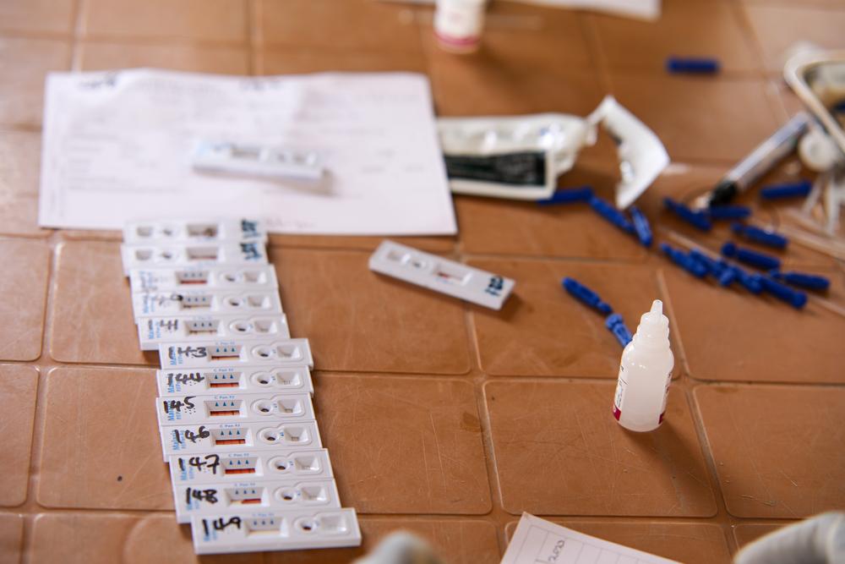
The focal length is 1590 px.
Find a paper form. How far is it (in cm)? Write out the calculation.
Position in the image: (296, 113)
Endpoints: (46, 144), (441, 157)
Apparent span = sqrt((441 - 46)^2 + (157 - 144)^2) = 395 px
Physical span: about 21.2 cm
Distance = focal length * physical span / apparent span = 1590 * 21.2 / 395 = 85.3 cm
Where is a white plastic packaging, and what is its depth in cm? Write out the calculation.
Position in the image: (545, 151)
Endpoints: (445, 155), (665, 150)
Apparent span = sqrt((665 - 445)^2 + (155 - 150)^2) = 220 px
Physical span: about 12.0 cm
Distance = focal length * physical span / apparent span = 1590 * 12.0 / 220 = 86.7 cm
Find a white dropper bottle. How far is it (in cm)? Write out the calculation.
Position in the image: (646, 374)
Endpoints: (635, 429), (657, 299)
Apparent span = sqrt((657 - 635)^2 + (429 - 299)^2) = 132 px
Physical span: about 5.9 cm
Distance = focal length * physical span / apparent span = 1590 * 5.9 / 132 = 71.1 cm
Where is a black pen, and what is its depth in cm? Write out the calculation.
Position in the image: (758, 161)
Endpoints: (695, 206), (810, 117)
Apparent span = sqrt((810 - 695)^2 + (206 - 117)^2) = 145 px
Physical span: about 8.1 cm
Distance = focal length * physical span / apparent span = 1590 * 8.1 / 145 = 88.8 cm
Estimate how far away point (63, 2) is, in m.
0.92
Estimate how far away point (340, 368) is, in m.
0.74
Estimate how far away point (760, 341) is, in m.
0.79
